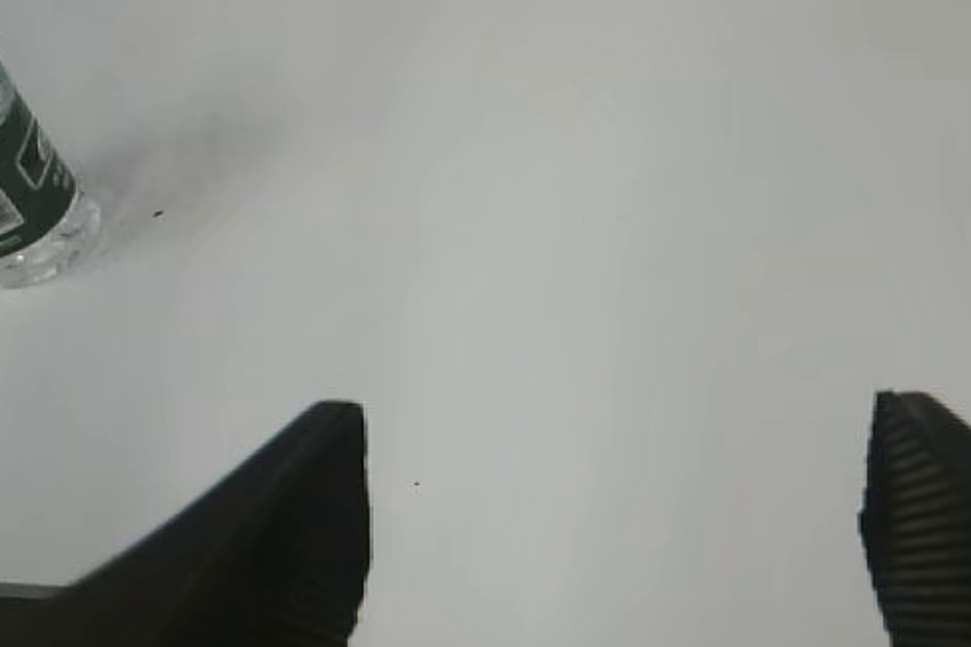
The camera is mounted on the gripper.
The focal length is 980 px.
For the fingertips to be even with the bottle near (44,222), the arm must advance 27 centimeters.
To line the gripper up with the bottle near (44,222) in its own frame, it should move 22 centimeters left and 7 centimeters down.
